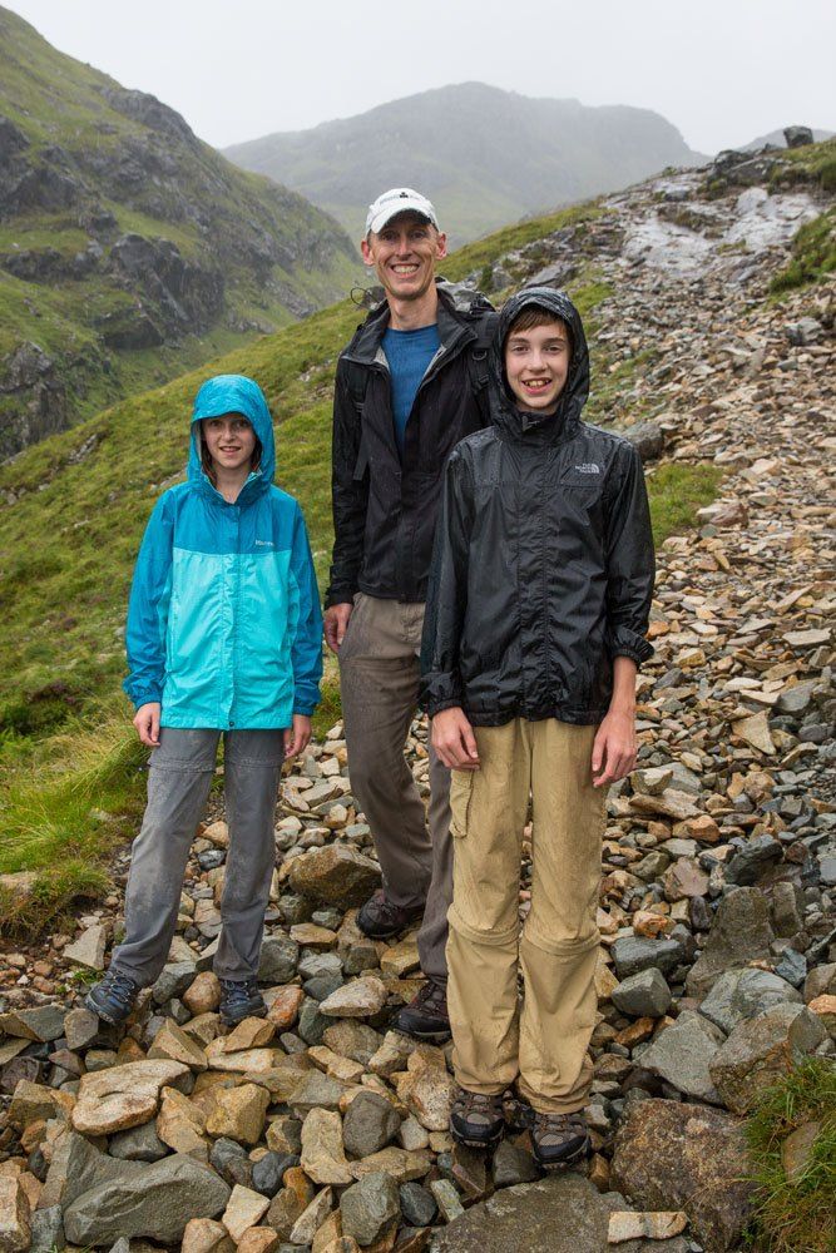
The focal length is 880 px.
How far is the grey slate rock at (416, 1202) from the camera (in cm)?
361.7
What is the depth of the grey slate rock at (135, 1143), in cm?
400.0
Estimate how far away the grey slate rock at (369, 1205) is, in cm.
351.0
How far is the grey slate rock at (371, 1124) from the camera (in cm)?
396.5
